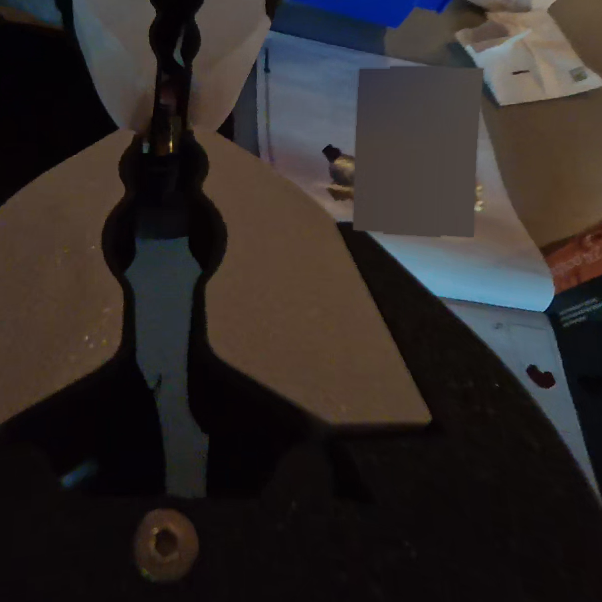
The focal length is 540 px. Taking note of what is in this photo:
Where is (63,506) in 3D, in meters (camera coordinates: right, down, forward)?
(-0.024, 0.020, 0.054)

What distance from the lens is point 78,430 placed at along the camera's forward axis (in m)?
0.070

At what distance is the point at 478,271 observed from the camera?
0.350 m

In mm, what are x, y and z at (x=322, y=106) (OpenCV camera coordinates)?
(15, -135, 366)

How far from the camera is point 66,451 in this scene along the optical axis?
7.2 centimetres

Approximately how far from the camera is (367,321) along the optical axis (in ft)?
0.272

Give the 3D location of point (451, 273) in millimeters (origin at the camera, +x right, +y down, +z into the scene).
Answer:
(82, -21, 345)

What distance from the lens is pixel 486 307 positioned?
13.95 inches

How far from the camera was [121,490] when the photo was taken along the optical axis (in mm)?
242

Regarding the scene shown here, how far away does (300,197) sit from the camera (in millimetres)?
101

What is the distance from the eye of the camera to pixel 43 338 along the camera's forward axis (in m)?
0.070

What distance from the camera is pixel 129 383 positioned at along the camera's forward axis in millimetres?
254
